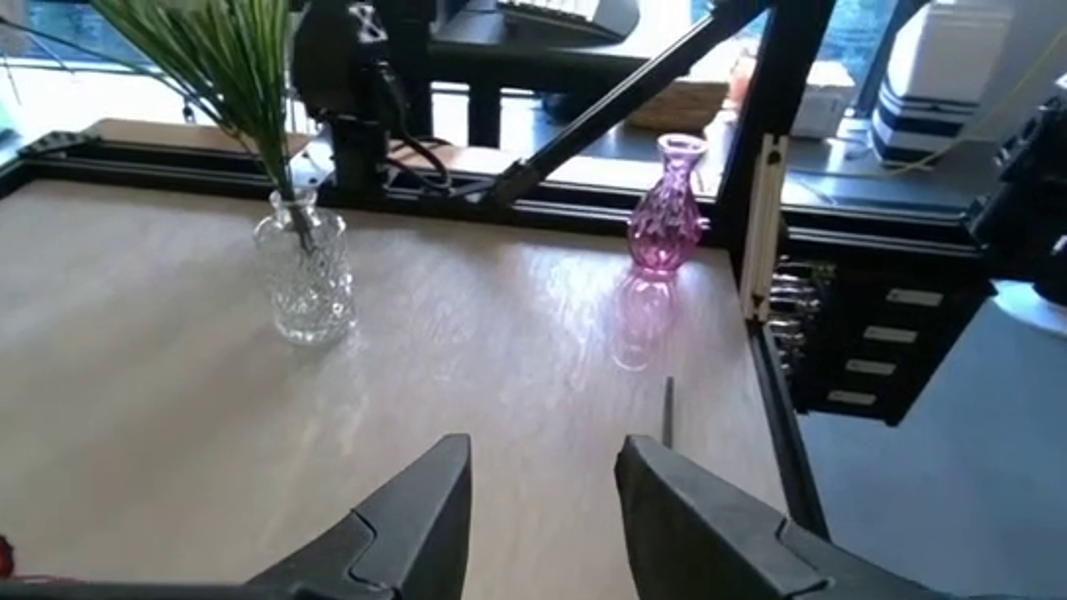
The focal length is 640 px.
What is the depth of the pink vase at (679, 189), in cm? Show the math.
Real size ≈ 11.7 cm
Opposite edges: (648, 272), (699, 137)
Size in the image = √((699 - 648)² + (272 - 137)²) = 144 px
Depth = focal length · real size / size in the image = 640 · 11.7 / 144 = 52.0 cm
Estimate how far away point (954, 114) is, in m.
2.43
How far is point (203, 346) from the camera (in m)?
0.48
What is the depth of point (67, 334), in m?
0.49
